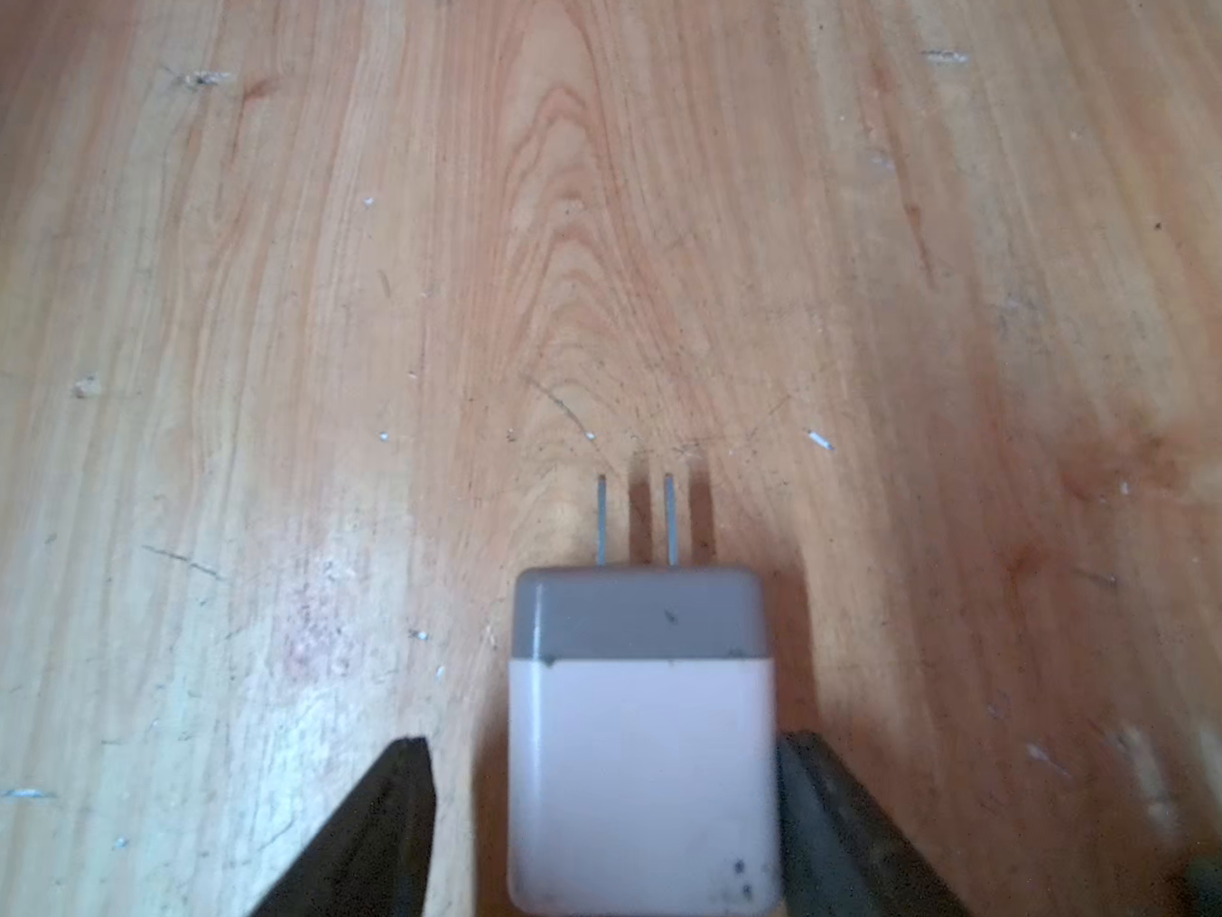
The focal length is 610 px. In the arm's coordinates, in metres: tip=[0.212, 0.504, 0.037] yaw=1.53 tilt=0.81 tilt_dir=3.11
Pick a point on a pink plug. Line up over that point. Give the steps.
Pink plug: at (640, 795)
Where the gripper would land: (606, 768)
Error right in the image ≈ 0.005 m
Error up in the image ≈ -0.003 m
Image right, in the arm's axes = (cos(yaw), sin(yaw)) = (cos(1.53), sin(1.53)) = (0.041, 0.999)
Image up, in the arm's axes = (-sin(yaw), cos(yaw)) = (-0.999, 0.041)
Move = error right × image right + error up × image up = 0.005 × (0.041, 0.999) + (-0.003) × (-0.999, 0.041) = (0.003, 0.005) m
New position = tip + move = (0.212, 0.504) + (0.003, 0.005) = (0.215, 0.509) m
Distance to move = √(0.003² + 0.005²) = 0.006 m
Lined up before the move (within 0.02 m)? 0.006 < 0.02, so yes
